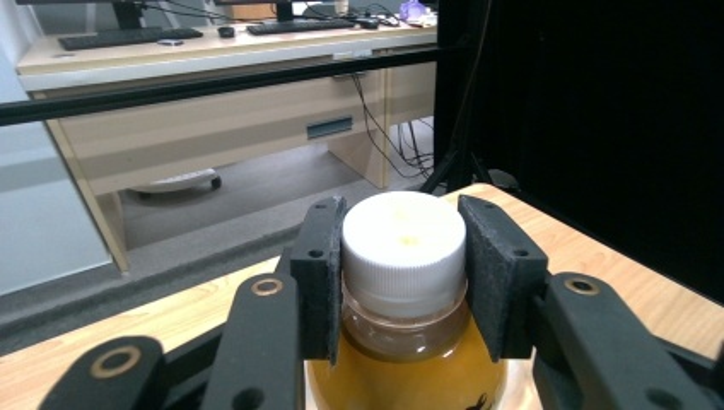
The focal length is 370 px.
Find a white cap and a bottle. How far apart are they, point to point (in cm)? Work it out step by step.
White cap: pixel (403, 228), depth ≈ 9.0 cm
Bottle: pixel (414, 363), depth ≈ 8.4 cm
Offset in the image plane ≈ 3.1 cm
Depth offset = 9.0 − 8.4 = 0.6 cm
Total distance = √(offset in the image plane² + depth offset²) = √(3.1² + 0.6²) = 3.2 cm
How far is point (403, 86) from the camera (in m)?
1.678
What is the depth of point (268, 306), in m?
0.063
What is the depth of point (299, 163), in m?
2.144
